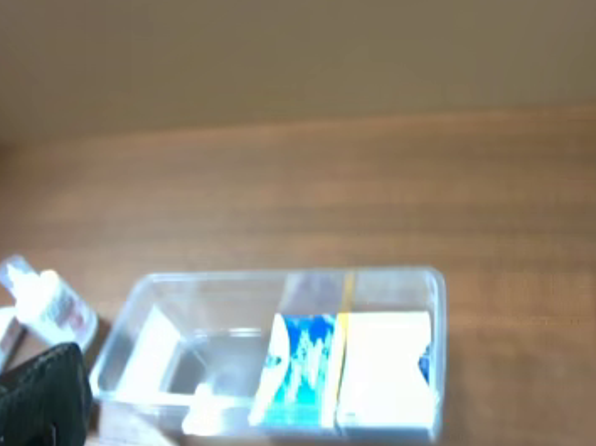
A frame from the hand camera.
estimated width of the container at (184, 355): 15cm
the container at (184, 355) tip-to-tip length: 32cm
